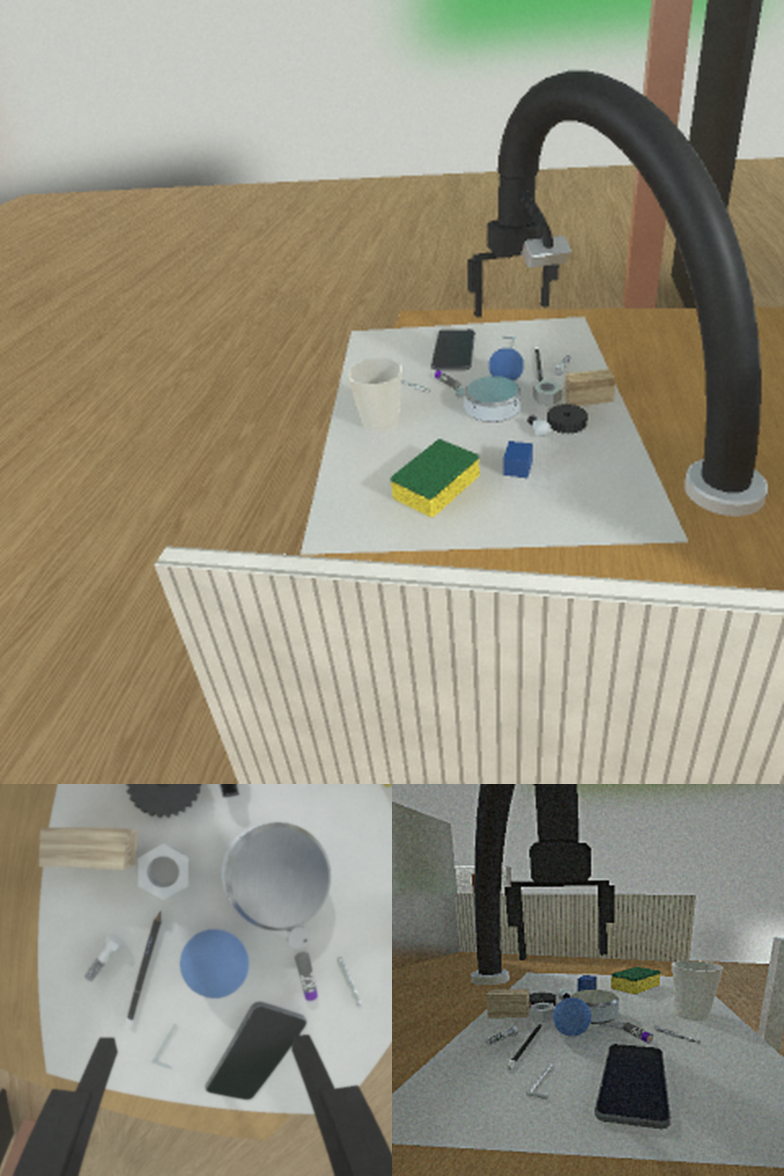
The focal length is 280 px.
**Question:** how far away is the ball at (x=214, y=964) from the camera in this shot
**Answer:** 20.3 centimetres

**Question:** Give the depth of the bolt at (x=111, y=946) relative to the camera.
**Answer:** 23.6 centimetres

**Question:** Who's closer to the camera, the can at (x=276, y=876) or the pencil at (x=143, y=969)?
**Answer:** the can

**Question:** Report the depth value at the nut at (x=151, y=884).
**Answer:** 20.7 centimetres

